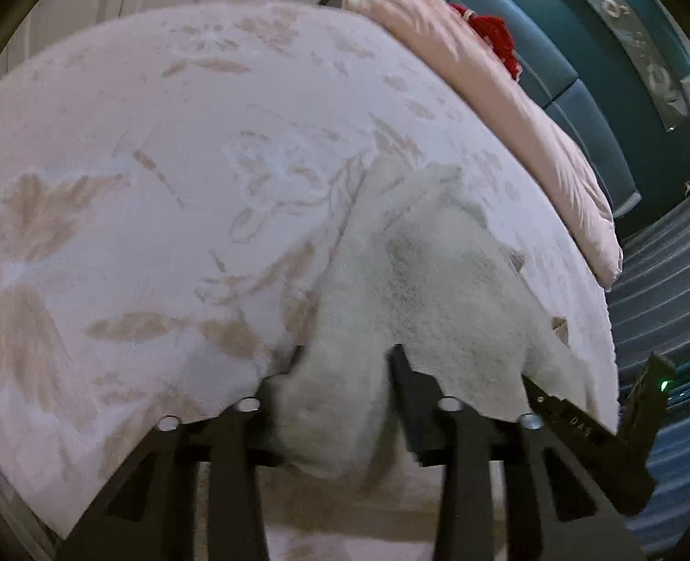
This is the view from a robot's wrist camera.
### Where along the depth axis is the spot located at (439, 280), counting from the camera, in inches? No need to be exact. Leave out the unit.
7

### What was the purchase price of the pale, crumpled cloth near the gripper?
The price of the cloth cannot be determined from the photo.

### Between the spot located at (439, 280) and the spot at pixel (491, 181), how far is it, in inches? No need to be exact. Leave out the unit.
13

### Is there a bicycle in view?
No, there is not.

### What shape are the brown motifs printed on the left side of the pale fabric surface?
Many of the brown motifs are shaped like leaves.

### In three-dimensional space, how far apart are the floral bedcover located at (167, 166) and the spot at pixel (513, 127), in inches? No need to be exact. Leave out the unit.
35

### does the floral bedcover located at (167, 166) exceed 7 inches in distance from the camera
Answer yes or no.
no

